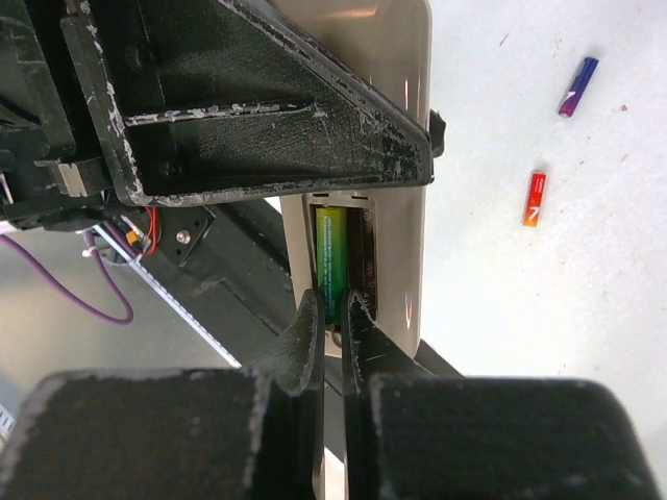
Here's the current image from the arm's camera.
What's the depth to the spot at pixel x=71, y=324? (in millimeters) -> 522
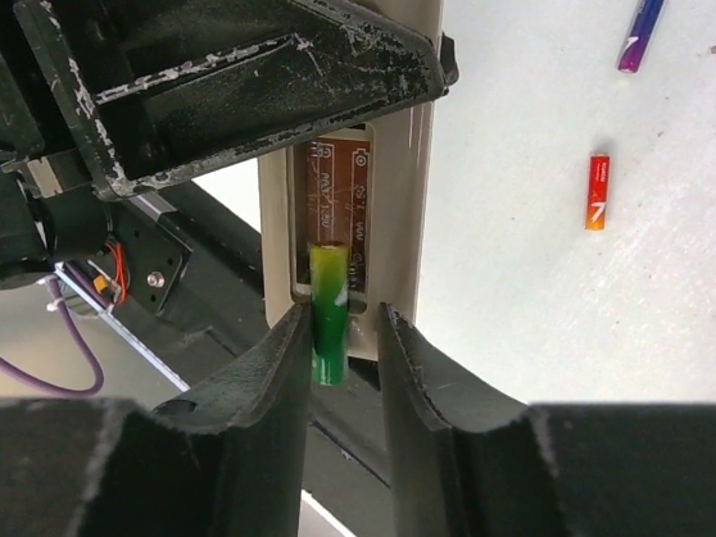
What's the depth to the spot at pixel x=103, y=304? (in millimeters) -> 463
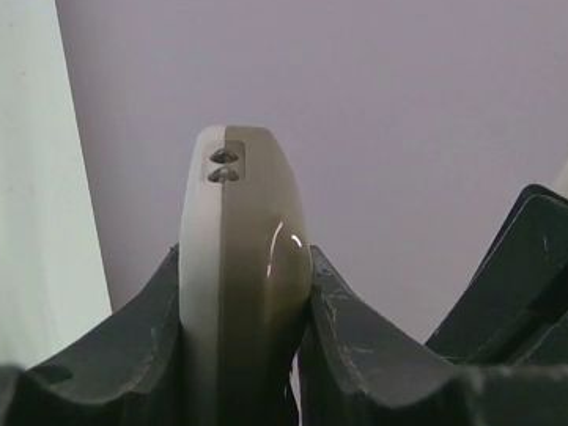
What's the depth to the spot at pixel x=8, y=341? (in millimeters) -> 498
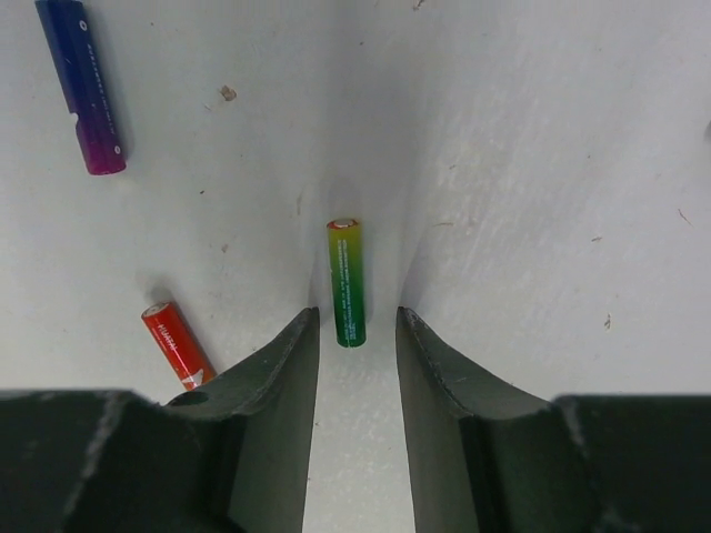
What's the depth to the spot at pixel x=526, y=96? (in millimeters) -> 123
